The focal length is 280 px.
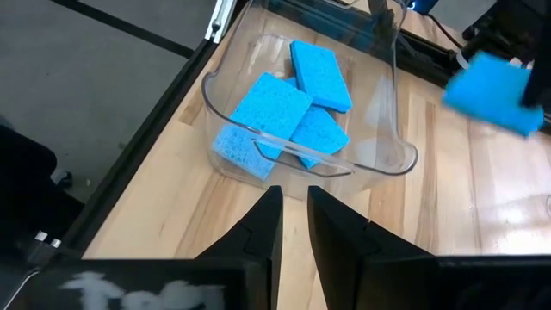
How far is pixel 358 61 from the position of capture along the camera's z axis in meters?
0.418

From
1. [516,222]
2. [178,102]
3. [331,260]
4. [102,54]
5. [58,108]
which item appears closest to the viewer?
[331,260]

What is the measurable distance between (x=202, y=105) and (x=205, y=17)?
4.914ft

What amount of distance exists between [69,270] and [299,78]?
31.8 cm

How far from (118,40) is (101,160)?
66.2 cm

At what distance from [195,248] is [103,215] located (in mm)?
81

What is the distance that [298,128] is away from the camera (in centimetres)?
30.1

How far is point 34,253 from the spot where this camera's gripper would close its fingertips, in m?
0.176

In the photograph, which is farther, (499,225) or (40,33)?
(40,33)

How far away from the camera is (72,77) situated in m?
1.186

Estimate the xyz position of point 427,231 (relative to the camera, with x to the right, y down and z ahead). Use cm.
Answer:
(17.0, 8.5, 30.9)

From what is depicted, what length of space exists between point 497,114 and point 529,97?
0.080ft

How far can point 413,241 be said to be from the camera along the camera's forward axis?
0.978 ft

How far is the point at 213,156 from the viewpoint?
274mm

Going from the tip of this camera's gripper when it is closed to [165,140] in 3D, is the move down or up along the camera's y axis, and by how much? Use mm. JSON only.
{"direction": "up", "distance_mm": 32}

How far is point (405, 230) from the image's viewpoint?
0.302 meters

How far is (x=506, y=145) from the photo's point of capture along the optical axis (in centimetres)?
41.9

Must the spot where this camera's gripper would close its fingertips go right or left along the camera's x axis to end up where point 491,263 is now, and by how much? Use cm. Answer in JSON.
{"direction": "right", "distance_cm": 1.7}

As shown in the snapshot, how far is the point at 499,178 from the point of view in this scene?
38.0 centimetres

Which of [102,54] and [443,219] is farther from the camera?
[102,54]

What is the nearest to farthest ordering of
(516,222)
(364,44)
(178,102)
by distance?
(178,102)
(516,222)
(364,44)

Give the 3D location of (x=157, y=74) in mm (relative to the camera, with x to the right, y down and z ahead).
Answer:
(-547, -374, 1303)

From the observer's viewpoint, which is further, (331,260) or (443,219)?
(443,219)

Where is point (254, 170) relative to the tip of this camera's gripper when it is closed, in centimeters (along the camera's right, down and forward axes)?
(-3.0, -0.3, 16.2)

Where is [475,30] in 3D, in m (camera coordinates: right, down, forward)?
(0.292, -0.180, 0.401)

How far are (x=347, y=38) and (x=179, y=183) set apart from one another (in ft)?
1.075

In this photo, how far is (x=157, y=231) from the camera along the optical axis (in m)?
0.237
